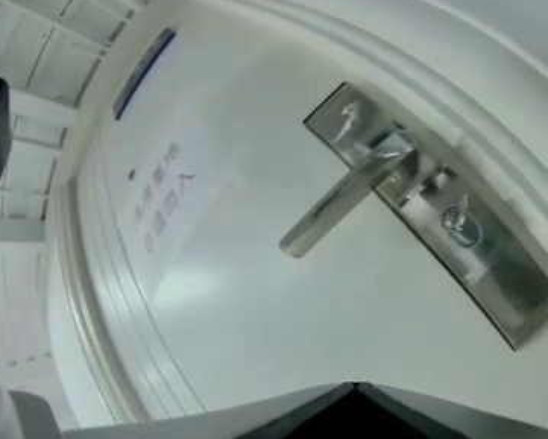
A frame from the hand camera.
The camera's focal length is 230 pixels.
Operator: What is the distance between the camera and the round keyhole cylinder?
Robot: 6.1 inches
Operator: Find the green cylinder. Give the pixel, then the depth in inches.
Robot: No green cylinder visible
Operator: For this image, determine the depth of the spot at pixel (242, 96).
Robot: 13.7 inches
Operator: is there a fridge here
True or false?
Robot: False
